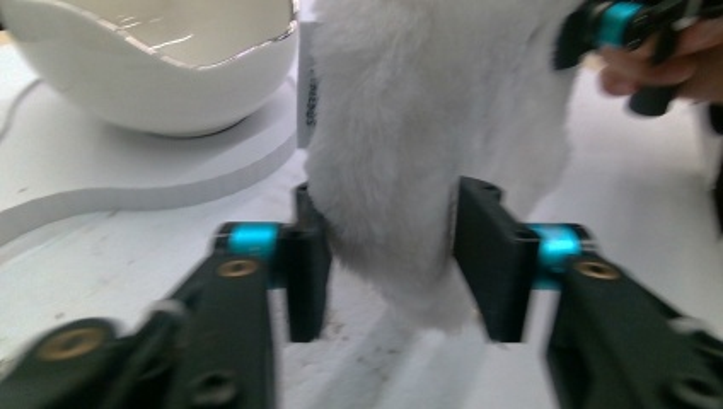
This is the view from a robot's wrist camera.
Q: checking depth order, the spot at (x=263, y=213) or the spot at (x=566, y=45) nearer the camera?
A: spot at (x=566, y=45)
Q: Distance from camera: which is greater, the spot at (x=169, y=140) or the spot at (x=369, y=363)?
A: spot at (x=169, y=140)
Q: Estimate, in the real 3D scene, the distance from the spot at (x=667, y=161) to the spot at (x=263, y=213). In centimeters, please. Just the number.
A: 34
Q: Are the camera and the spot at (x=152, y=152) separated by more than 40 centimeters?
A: nope
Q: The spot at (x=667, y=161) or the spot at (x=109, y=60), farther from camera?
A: spot at (x=667, y=161)
